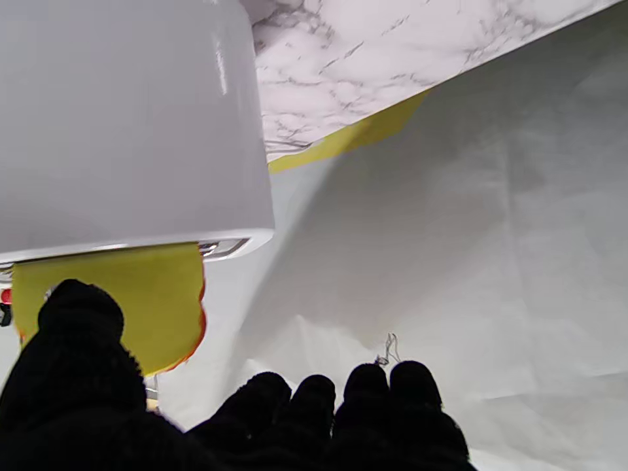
What's the camera's distance to point <594, 177> in inches? Just the number.
19.7
What's the camera's distance to point <235, 120> in inches? Just the number.
8.3
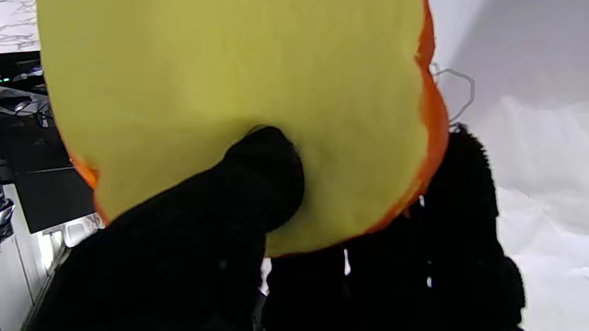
What's the camera's distance to point <66, 180> in inches? Just the number.
49.0
What's the camera's distance to point <313, 135> in inches? Just the number.
4.4
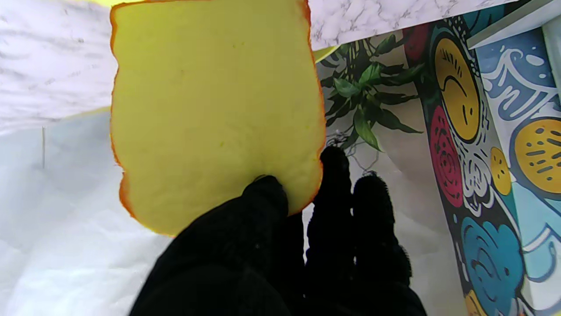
What's the camera's distance to point <512, 259> in inches? Just the number.
23.8
What's the camera's distance to point <502, 217> in inches? Just the number.
23.8
